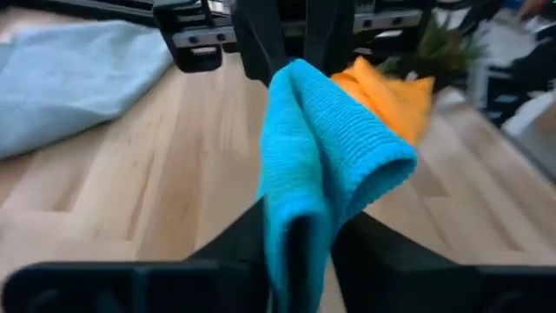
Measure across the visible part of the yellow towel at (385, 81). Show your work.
Actual size ~ 13.8 cm
Edges: (357, 58), (428, 117)
Size in pixels = sqrt((428 - 357)**2 + (117 - 58)**2) = 92 px
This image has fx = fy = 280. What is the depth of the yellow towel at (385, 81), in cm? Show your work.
Depth = focal length * actual size / size in pixels = 280 * 13.8 / 92 = 42.0 cm
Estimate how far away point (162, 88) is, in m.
0.33
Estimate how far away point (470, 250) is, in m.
0.26
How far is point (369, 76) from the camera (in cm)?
40.7
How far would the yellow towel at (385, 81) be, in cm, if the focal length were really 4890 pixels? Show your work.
Depth = focal length * actual size / size in pixels = 4890 * 13.8 / 92 = 733.5 cm
